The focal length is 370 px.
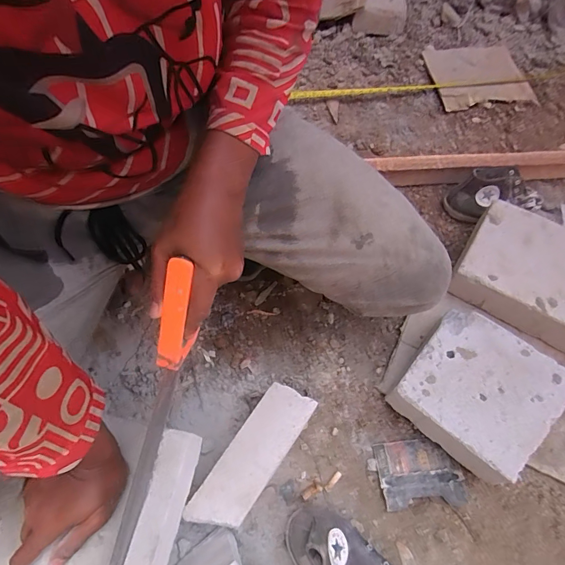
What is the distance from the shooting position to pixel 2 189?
0.377m

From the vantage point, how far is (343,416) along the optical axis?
0.605 meters

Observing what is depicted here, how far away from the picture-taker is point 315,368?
0.637 m

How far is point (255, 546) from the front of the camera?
51.6 cm

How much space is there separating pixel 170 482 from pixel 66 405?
0.173 metres

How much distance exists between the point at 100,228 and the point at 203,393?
316 millimetres

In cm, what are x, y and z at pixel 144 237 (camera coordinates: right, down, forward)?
(-17.4, -5.7, 46.9)

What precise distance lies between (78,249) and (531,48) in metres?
1.346

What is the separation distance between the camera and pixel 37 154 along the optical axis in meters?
0.301

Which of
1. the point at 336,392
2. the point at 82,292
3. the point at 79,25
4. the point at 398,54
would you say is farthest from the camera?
the point at 398,54

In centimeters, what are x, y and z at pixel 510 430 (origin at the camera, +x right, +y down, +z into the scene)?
(31.3, 20.3, 51.2)

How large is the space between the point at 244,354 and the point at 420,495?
34.3cm

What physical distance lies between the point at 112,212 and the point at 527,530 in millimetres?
701

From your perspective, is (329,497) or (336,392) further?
(336,392)

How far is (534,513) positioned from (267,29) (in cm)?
70.8

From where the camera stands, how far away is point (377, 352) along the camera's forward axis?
2.143 feet

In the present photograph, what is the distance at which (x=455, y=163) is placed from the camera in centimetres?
80.3

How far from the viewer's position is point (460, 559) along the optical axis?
1.677 ft

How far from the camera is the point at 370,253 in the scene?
1.580ft

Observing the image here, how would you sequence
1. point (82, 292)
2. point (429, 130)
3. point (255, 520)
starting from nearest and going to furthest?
point (82, 292), point (255, 520), point (429, 130)

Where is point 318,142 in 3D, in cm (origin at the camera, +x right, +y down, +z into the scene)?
(4.7, -18.3, 48.7)

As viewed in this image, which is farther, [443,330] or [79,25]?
[443,330]
